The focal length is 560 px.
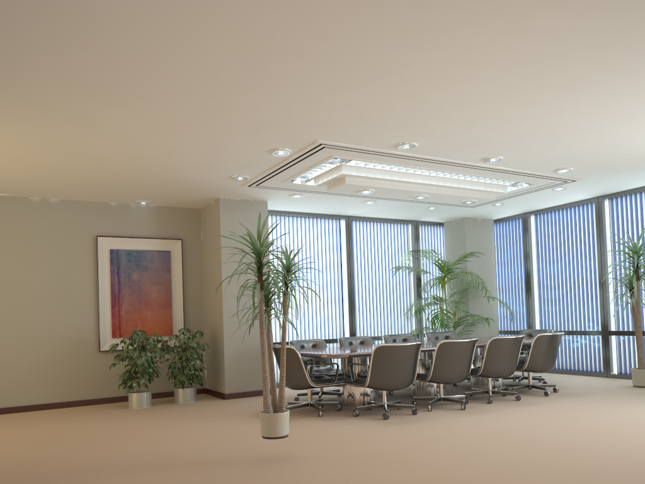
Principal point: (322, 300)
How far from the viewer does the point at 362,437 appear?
536cm

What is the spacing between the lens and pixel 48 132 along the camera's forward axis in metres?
5.32

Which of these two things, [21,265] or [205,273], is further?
[205,273]

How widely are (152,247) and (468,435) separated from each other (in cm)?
576

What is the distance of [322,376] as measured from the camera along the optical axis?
23.6 feet

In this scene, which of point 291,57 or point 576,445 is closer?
point 291,57

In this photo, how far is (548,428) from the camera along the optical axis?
5.49 m

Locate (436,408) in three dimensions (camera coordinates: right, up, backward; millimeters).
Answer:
(1418, -1326, -6892)

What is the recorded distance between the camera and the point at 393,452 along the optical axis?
4727 millimetres

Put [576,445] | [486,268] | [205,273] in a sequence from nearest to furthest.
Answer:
[576,445]
[205,273]
[486,268]

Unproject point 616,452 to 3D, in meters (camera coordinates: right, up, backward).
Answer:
(2.37, -1.22, -4.47)

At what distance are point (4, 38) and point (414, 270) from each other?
28.0 feet

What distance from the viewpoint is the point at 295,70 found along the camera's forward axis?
4191mm

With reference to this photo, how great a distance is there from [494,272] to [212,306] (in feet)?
19.1

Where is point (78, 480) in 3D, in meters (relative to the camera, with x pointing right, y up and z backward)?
(-1.86, -1.36, -4.22)

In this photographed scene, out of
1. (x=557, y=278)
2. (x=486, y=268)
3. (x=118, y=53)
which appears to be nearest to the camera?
(x=118, y=53)

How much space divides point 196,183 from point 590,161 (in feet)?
16.9

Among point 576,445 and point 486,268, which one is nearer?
point 576,445

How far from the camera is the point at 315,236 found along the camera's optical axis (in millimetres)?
10073

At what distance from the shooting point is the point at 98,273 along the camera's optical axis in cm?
830

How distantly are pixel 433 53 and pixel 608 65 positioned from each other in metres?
1.45

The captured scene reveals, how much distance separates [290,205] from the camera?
30.2ft

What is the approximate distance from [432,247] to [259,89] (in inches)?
294
